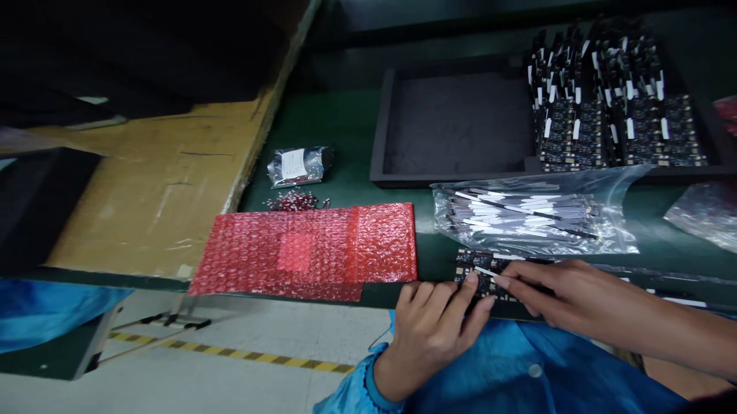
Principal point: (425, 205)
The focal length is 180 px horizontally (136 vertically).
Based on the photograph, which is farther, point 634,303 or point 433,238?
point 433,238

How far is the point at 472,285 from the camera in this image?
221 mm

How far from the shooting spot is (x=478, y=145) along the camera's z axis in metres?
0.271

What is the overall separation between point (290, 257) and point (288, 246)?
2.2 centimetres

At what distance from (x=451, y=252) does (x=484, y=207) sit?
94 millimetres

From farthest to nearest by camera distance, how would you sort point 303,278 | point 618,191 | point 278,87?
1. point 278,87
2. point 303,278
3. point 618,191

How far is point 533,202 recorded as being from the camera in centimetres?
24.9

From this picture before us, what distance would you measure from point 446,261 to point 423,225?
71 millimetres

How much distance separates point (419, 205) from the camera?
0.273m

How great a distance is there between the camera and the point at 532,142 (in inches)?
10.22

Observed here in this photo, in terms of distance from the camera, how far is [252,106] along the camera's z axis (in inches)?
13.90

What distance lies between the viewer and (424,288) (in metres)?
0.206

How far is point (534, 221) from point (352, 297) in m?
0.283

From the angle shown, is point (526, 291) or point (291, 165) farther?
point (291, 165)

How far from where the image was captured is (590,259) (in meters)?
0.225

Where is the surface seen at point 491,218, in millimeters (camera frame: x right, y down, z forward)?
(92, 24, 250)

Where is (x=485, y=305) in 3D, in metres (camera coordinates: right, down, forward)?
(0.065, 0.146, 0.197)

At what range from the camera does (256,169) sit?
336 mm

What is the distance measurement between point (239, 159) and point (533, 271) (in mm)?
501

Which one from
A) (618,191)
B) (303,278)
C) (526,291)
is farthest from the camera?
(303,278)

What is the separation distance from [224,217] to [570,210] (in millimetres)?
485

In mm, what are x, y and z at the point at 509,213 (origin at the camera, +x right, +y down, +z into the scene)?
(116, 15, 250)

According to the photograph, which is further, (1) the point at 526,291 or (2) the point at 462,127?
(2) the point at 462,127
